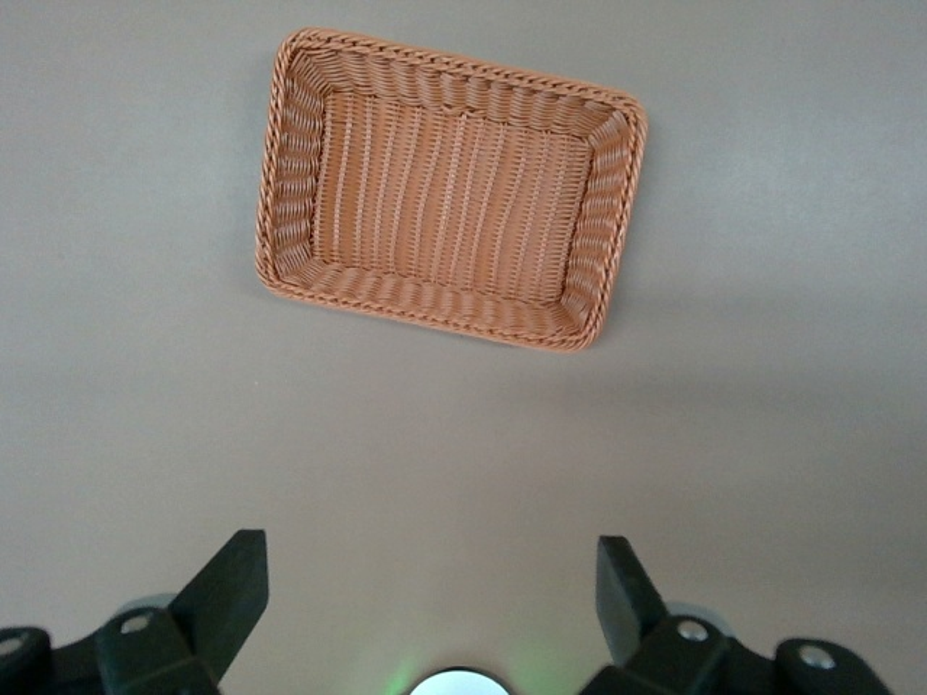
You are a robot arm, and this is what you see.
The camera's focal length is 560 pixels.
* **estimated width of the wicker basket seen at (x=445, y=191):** 10 in.
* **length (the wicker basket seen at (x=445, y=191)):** 14 in.
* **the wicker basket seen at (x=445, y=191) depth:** 23 in.
